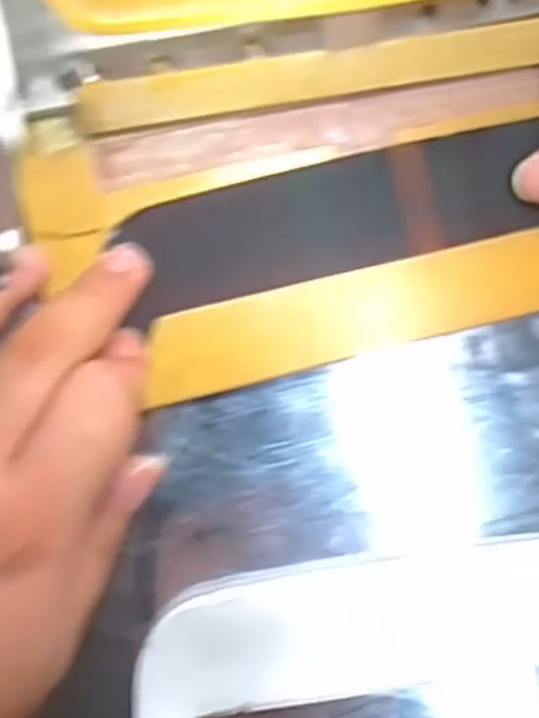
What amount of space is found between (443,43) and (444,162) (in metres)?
0.038

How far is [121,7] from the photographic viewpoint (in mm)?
235

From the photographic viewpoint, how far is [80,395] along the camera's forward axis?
0.709 ft

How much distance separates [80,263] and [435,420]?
0.127m

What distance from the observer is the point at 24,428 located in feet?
0.695

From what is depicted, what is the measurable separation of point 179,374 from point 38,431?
55 mm

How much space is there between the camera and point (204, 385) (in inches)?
10.18

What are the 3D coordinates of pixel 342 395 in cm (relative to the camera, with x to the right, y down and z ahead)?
(2.4, 1.2, 26.7)

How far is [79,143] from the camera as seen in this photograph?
25.9 cm

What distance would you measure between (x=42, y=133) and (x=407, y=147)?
4.65 inches

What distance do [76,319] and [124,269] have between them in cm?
2.8

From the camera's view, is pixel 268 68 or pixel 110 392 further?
pixel 268 68

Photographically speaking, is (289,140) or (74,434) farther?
(289,140)

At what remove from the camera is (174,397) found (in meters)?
0.256

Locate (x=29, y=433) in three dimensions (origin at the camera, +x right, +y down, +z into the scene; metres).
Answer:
(-0.062, 0.019, 0.212)

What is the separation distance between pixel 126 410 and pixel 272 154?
0.332ft

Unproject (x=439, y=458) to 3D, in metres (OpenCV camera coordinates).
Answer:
(0.057, 0.033, 0.266)

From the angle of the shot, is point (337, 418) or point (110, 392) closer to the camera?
point (110, 392)

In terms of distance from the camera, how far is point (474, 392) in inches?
10.52

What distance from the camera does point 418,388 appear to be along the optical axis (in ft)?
0.878

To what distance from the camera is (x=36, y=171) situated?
0.849 feet
